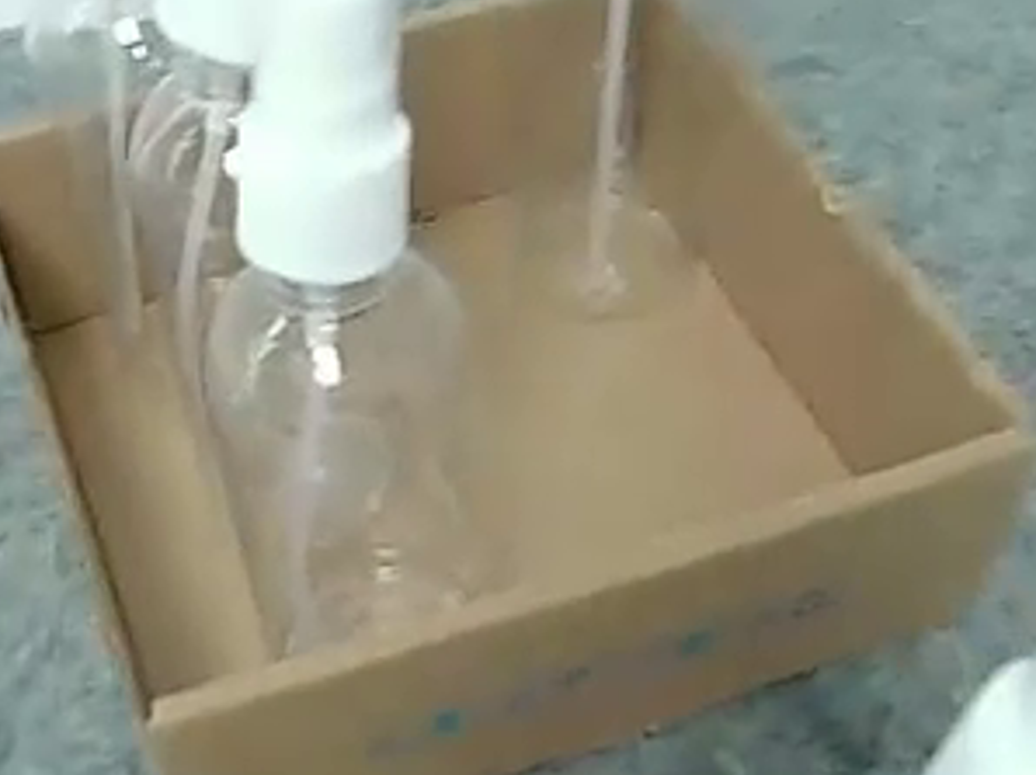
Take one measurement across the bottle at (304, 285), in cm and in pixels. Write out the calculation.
Real span ≈ 3.3 cm
Edges: (224, 295), (438, 271)
Apparent span = √((438 - 224)² + (295 - 271)²) = 215 px
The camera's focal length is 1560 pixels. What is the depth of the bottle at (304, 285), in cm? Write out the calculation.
Distance = focal length × real span / apparent span = 1560 × 3.3 / 215 = 23.9 cm
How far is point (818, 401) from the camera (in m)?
0.335
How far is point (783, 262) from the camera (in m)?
0.333
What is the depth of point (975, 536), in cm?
27.7
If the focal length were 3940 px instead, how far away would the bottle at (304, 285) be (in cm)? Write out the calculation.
Distance = focal length × real span / apparent span = 3940 × 3.3 / 215 = 60.5 cm
